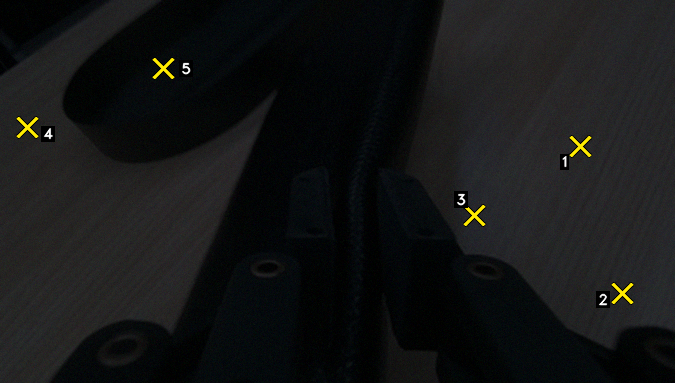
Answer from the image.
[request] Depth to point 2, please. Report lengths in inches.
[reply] 5.1
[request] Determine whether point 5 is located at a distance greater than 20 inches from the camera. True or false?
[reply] false
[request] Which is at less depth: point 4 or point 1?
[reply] point 1
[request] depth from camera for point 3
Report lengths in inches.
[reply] 6.3
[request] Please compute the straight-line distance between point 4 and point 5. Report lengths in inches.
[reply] 4.9
